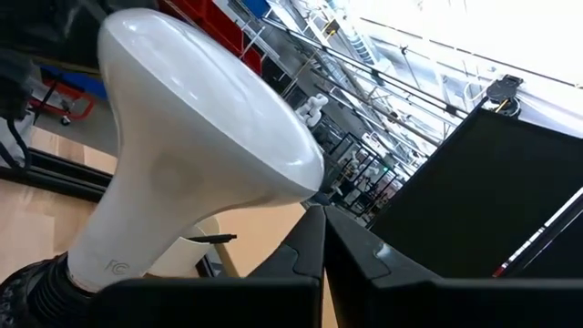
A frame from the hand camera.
The spot at pixel (285, 24) and the spot at pixel (429, 211) differ in depth, and the closer of them is the spot at pixel (429, 211).
Of the spot at pixel (473, 97) and the spot at pixel (502, 247), the one farther from the camera is the spot at pixel (473, 97).
In camera coordinates, the spot at pixel (17, 59) has a depth of 0.35 m.
When the spot at pixel (301, 31) and the spot at pixel (520, 33) are compared by distance to the camera, the closer is the spot at pixel (520, 33).
A straight line from the spot at pixel (285, 24) to the spot at pixel (502, 247) would be 4.62 m long.
